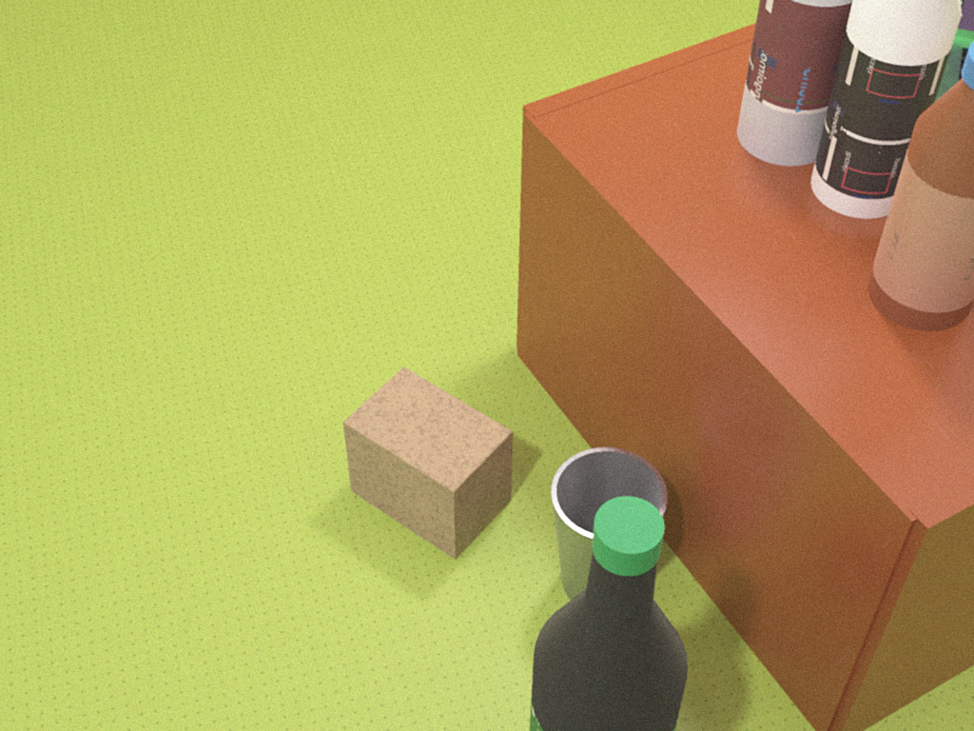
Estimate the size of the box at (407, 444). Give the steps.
Physical size ≈ 12.5 cm
Edge pixels: (356, 411), (503, 508)
Size in the image = √((503 - 356)² + (508 - 411)²) = 176 px
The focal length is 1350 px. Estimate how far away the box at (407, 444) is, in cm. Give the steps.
Depth = focal length · physical size / size in the image = 1350 · 12.5 / 176 = 95.9 cm
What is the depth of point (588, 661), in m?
0.627
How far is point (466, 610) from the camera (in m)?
0.898
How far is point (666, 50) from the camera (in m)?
1.322
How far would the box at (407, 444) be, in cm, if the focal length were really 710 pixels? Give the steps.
Depth = focal length · physical size / size in the image = 710 · 12.5 / 176 = 50.4 cm
